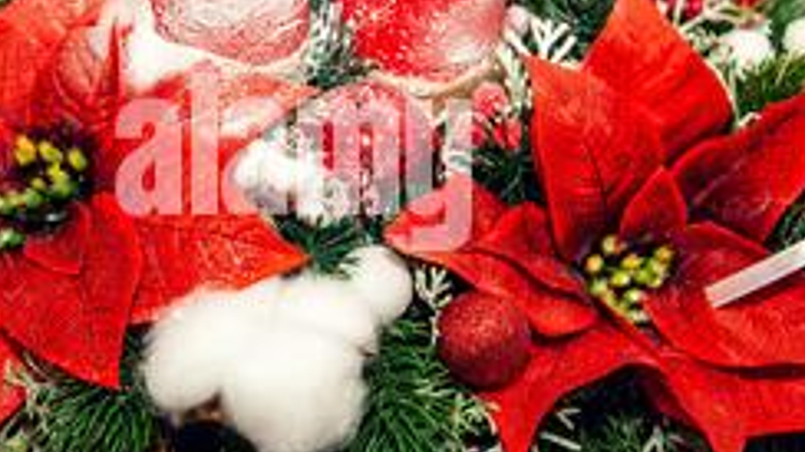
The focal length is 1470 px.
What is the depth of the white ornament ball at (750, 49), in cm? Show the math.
Endpoints: (720, 49), (774, 49)
Physical size ≈ 2.9 cm
Size in pixels = 774 - 720 = 54 px
Distance from the camera = focal length * physical size / size in pixels = 1470 * 2.9 / 54 = 78.9 cm
